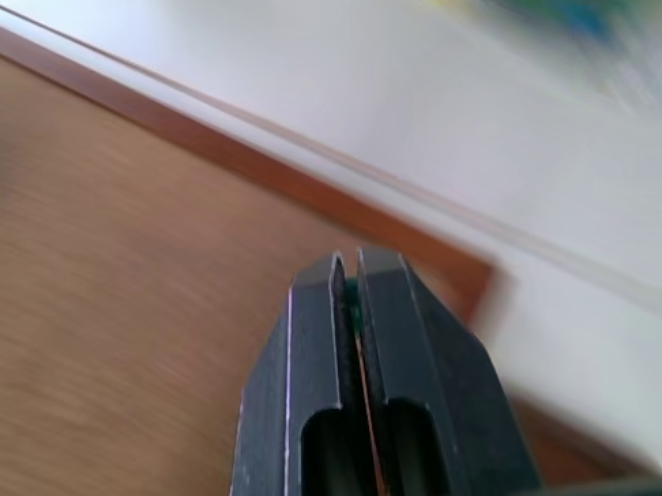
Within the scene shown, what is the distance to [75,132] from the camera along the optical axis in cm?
25.9

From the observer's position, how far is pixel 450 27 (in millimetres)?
332

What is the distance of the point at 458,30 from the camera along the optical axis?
1.062 ft

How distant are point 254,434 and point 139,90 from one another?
0.261m

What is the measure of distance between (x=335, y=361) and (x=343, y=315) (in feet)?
0.039

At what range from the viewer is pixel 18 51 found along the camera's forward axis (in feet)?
0.930

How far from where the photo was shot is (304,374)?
0.069 m

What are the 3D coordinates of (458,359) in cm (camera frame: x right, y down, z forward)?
(1.6, 1.4, 6.8)

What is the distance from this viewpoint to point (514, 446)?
2.36 inches

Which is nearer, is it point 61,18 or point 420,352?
point 420,352

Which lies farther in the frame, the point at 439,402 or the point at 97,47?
the point at 97,47

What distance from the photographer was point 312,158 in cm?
27.7

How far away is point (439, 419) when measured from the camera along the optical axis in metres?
0.061

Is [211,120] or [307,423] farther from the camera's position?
[211,120]

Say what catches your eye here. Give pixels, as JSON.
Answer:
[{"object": "pushpin", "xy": [354, 318]}]

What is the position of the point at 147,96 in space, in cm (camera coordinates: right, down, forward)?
(-9.7, -8.1, 27.9)

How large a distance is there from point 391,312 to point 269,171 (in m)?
0.199
